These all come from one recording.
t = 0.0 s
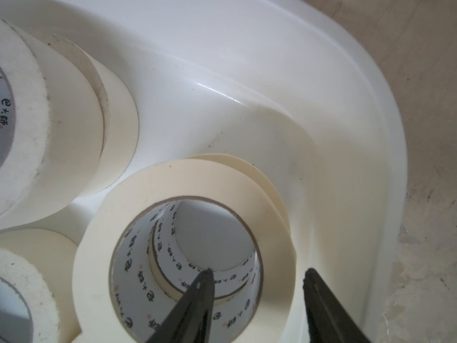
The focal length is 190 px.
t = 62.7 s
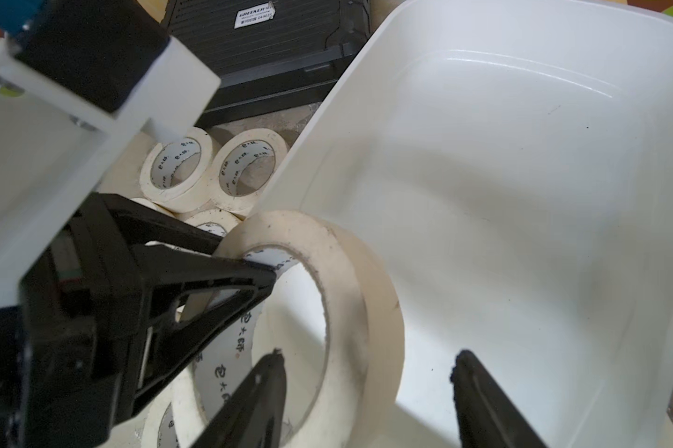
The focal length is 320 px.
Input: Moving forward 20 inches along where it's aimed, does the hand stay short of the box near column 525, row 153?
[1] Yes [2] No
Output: [2] No
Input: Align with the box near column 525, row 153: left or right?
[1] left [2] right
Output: [2] right
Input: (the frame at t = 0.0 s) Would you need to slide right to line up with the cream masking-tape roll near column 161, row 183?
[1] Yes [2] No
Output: [2] No
